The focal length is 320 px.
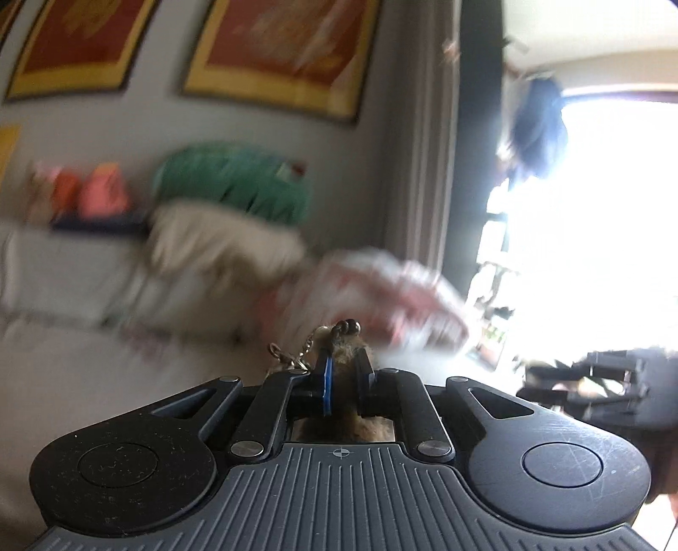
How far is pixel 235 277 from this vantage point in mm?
896

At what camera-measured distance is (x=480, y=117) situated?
0.946 m

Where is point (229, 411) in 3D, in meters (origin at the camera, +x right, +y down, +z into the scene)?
(-0.030, 0.036, 0.077)

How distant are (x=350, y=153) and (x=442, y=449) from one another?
4.017ft

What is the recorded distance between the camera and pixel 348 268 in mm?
727

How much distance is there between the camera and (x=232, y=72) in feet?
3.075

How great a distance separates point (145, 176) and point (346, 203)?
2.531ft

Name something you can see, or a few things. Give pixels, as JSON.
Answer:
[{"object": "furry leopard-print keychain", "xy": [348, 356]}, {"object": "clasp", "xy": [287, 359]}, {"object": "bright window", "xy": [602, 220]}]

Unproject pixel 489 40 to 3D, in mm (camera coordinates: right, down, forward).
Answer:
(590, -936, 879)

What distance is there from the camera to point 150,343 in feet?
2.452

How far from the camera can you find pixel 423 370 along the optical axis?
54.7cm

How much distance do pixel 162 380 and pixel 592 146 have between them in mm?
2844

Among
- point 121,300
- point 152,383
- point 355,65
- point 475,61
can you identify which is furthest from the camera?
point 355,65

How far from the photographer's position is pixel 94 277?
0.755m

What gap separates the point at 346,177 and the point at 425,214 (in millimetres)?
408

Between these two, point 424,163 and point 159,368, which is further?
point 424,163

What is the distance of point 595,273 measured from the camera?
1.867 meters

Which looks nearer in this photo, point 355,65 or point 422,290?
point 422,290
